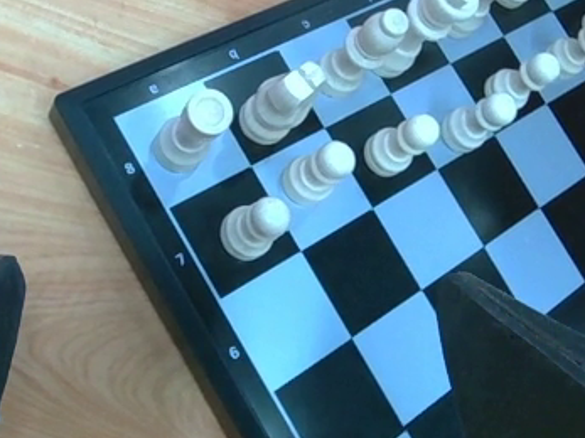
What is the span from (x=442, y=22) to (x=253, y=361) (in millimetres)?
119

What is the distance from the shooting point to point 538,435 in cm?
10.2

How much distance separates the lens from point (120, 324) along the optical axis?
0.719 ft

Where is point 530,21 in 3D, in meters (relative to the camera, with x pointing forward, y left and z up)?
(0.298, -0.095, 0.080)

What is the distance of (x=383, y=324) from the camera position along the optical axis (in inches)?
9.32

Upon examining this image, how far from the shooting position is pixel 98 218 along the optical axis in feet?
0.735

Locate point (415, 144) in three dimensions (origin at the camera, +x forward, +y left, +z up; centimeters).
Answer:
(23.2, -3.8, 2.4)

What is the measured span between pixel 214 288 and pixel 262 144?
50mm

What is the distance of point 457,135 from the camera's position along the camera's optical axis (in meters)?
0.260

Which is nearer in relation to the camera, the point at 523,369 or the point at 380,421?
the point at 523,369

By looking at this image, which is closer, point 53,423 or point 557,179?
point 53,423

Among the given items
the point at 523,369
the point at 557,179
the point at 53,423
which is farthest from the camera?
the point at 557,179

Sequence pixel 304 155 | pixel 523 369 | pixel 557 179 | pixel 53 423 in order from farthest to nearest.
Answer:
1. pixel 557 179
2. pixel 304 155
3. pixel 53 423
4. pixel 523 369

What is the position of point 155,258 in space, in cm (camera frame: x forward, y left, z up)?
(21.2, 4.1, -1.2)

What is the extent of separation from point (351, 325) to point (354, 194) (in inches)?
1.71

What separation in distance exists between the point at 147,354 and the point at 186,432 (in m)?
0.026

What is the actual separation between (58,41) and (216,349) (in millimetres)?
113

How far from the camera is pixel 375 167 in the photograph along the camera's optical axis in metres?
0.247

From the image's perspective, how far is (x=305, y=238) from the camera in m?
0.233

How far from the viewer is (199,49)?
23.4 centimetres

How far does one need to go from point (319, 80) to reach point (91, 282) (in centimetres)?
9.1

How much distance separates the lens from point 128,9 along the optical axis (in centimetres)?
24.7
